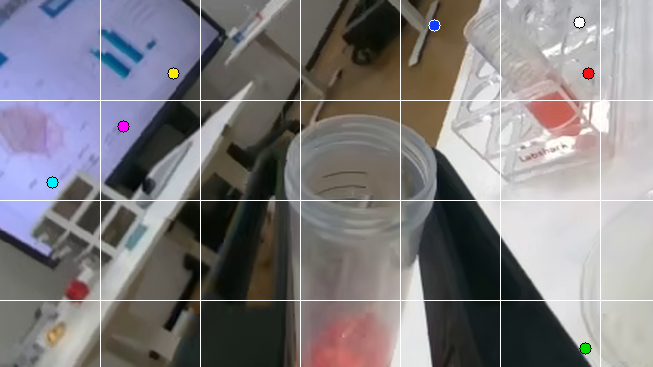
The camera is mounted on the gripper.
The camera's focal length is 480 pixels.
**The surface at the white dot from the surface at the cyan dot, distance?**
2.7 m

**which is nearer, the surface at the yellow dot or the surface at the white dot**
The surface at the white dot

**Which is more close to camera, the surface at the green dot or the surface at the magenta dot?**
The surface at the green dot

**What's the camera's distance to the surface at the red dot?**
0.3 m

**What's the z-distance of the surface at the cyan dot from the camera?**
2.5 m

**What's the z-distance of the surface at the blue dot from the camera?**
2.7 m

